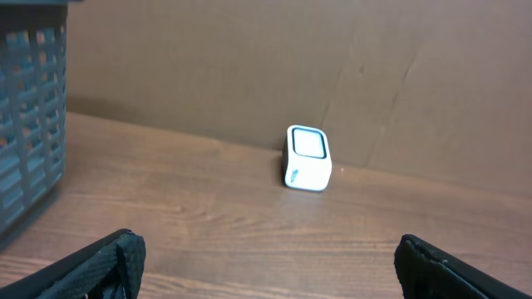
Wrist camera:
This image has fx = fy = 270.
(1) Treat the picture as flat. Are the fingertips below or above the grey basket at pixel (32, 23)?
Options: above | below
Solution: below
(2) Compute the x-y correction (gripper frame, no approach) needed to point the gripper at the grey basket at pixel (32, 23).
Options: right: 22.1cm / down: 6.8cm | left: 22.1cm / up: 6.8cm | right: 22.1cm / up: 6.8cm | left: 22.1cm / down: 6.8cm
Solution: left: 22.1cm / up: 6.8cm
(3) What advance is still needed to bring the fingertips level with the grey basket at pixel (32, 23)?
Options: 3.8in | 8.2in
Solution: 8.2in
